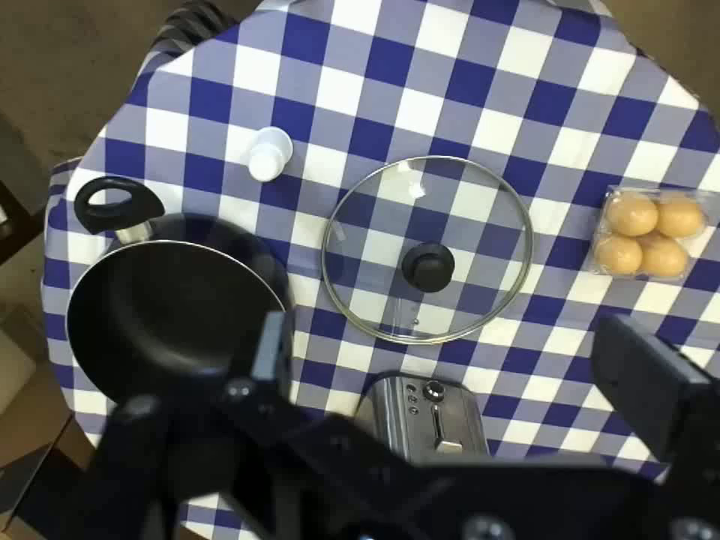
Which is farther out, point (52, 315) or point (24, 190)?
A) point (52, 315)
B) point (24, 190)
B

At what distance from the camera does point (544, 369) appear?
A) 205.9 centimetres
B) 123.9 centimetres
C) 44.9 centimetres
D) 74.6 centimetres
D

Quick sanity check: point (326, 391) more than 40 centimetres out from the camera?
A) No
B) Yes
B

